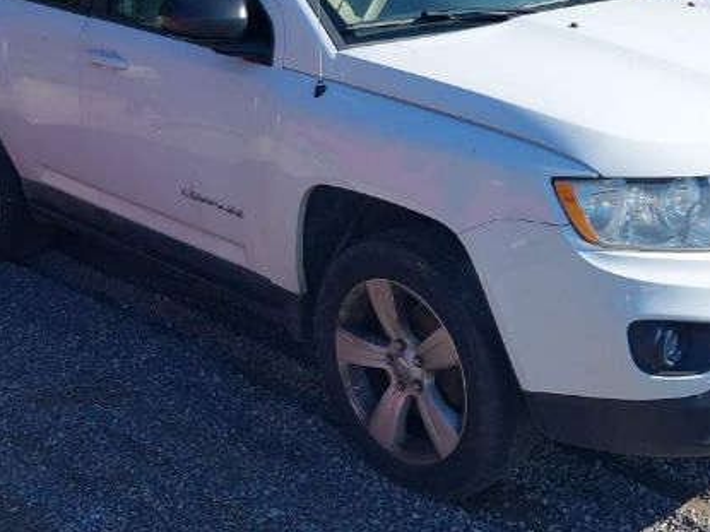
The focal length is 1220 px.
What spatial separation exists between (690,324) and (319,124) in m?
1.30

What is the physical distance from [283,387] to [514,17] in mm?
1598

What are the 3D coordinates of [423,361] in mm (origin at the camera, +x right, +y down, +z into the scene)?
(202, 279, 3609)

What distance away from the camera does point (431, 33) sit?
389cm

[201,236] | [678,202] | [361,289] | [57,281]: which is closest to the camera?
[678,202]

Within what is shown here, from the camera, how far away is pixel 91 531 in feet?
12.1

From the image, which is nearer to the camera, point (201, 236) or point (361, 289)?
point (361, 289)

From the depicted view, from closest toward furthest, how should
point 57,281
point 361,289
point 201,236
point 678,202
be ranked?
point 678,202 → point 361,289 → point 201,236 → point 57,281

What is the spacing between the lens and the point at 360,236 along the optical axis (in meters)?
3.84

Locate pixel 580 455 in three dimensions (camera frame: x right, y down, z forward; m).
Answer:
(0.74, 0.61, 4.01)

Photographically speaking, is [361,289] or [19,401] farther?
[19,401]

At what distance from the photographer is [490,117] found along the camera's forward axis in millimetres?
3272

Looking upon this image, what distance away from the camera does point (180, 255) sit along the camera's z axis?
15.0ft

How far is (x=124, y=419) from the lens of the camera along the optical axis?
438 cm

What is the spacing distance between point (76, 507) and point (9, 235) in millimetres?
2351

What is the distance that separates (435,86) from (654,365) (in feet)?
3.23

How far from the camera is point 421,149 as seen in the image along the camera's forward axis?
340cm

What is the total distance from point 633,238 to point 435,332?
0.71 meters

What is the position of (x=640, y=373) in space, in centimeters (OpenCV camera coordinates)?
(72, 27, 310)

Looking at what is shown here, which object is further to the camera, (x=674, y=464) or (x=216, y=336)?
(x=216, y=336)

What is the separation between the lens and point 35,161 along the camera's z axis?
213 inches

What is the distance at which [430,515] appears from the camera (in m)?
3.67

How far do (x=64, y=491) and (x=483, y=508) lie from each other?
1309mm
